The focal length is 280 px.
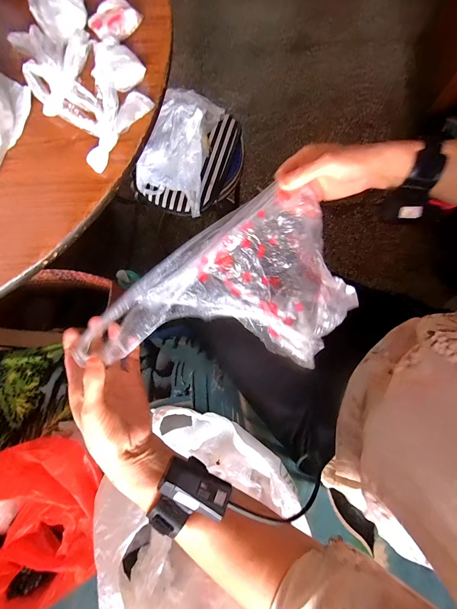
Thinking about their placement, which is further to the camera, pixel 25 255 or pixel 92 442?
pixel 25 255

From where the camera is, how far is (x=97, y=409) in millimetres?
278

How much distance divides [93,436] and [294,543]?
0.798 ft

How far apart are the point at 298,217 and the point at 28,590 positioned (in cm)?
74.9

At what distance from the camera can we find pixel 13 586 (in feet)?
1.53

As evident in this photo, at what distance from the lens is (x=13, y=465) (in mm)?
467

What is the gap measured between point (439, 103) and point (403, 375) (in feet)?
4.16

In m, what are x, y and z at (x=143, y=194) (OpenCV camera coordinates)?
(-0.206, -0.264, 0.675)

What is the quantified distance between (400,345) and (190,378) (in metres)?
0.38

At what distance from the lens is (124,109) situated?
353 millimetres

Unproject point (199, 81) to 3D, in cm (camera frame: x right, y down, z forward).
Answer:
(-13.5, -101.5, 127.5)

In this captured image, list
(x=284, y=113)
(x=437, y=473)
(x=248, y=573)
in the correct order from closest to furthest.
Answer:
(x=437, y=473) < (x=248, y=573) < (x=284, y=113)

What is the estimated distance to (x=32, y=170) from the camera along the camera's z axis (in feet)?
1.16

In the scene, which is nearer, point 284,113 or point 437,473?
point 437,473

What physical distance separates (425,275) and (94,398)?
1.15 meters

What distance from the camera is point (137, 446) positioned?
30.2 centimetres

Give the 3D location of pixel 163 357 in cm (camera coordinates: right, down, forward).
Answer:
(-14.2, 11.7, 60.2)

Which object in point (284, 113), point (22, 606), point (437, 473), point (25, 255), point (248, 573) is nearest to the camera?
point (437, 473)

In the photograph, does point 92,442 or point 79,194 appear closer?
point 92,442

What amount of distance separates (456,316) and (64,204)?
19.47 inches

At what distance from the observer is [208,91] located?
1.30 metres

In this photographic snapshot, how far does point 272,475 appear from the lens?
43.3 cm

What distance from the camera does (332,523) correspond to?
1.666ft
